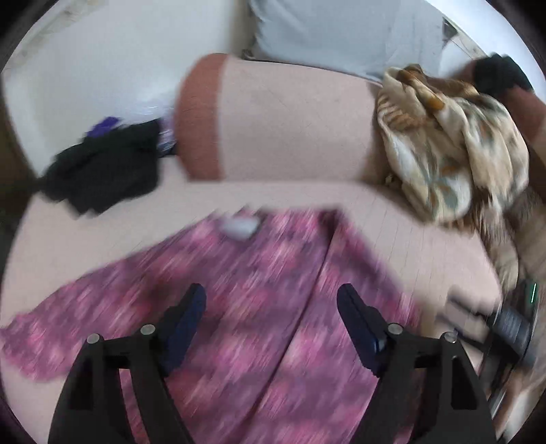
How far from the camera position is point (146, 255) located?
0.253m

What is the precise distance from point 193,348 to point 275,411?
0.407 feet

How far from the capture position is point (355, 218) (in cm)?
37.2

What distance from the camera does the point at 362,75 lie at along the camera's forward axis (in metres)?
0.374

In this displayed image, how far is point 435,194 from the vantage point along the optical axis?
1.054ft

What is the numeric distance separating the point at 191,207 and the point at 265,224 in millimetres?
142

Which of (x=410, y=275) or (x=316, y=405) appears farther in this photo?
(x=410, y=275)

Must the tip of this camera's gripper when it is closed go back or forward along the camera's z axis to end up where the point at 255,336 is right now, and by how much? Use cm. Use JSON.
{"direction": "forward", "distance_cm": 10.1}

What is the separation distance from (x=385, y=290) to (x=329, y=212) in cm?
15.9

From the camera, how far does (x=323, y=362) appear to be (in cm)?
21.6

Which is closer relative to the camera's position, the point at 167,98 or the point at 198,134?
the point at 198,134

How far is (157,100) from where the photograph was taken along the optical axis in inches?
18.63

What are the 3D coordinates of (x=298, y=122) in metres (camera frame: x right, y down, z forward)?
(0.050, -0.198, 0.349)

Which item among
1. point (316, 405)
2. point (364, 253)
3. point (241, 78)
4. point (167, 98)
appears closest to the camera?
point (316, 405)

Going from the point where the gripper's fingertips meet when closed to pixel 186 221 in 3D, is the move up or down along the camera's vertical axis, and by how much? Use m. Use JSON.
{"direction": "up", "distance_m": 0.048}

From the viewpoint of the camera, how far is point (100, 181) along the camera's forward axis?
0.275 meters

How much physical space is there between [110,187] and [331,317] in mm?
411

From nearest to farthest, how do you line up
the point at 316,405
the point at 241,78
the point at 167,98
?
the point at 316,405, the point at 241,78, the point at 167,98

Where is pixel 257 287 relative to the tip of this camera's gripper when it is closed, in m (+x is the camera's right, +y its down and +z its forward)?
(-0.018, 0.040, 0.139)

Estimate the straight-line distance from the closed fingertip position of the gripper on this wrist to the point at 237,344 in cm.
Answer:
14.3

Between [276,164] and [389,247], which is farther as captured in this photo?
[276,164]

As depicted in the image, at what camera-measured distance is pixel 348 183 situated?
1.442ft

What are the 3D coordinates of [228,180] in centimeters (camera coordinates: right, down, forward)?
(-8.4, -9.8, 40.1)

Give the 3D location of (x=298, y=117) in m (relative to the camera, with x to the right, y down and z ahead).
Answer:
(0.050, -0.206, 0.346)

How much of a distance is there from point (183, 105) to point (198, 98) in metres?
0.034

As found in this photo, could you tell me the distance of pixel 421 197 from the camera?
0.340 meters

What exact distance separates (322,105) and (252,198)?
0.227m
